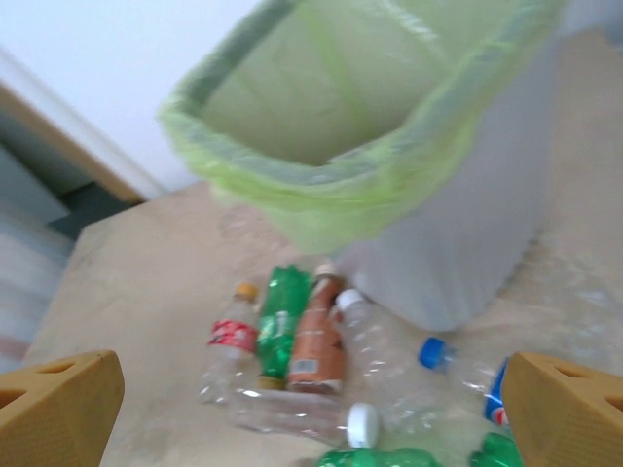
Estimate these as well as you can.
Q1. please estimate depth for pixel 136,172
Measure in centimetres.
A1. approximately 84.9 centimetres

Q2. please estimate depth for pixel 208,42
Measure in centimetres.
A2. approximately 60.6 centimetres

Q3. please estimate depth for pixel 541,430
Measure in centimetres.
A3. approximately 7.9 centimetres

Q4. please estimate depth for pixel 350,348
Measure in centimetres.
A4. approximately 41.2 centimetres

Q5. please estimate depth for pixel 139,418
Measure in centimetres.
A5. approximately 54.4 centimetres

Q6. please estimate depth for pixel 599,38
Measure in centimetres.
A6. approximately 54.1 centimetres

